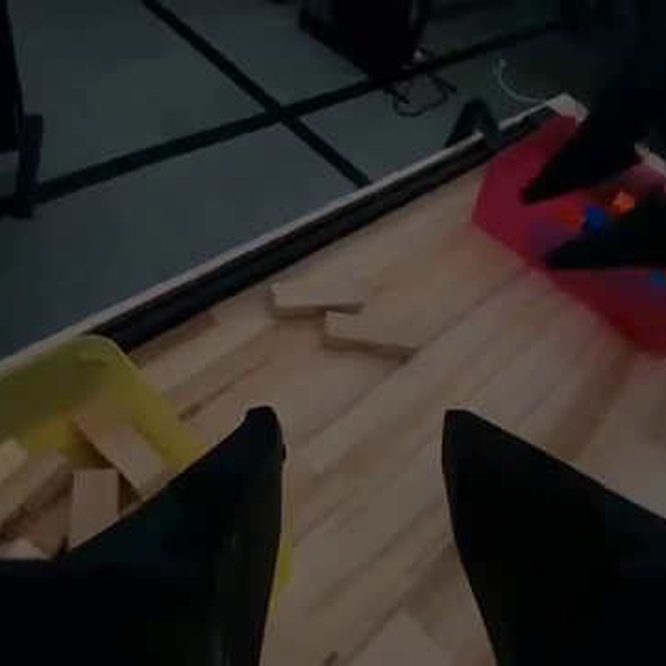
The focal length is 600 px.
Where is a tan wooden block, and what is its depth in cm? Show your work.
Position in the image: (97, 481)
Opposite edges: (71, 509), (117, 509)
Size in pixels = 117 − 71 = 46 px
Real size ≈ 2.5 cm
Depth = focal length × real size ÷ size in pixels = 600 × 2.5 ÷ 46 = 32.6 cm
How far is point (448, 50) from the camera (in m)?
2.772
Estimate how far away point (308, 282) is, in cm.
51.6
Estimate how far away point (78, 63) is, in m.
2.057
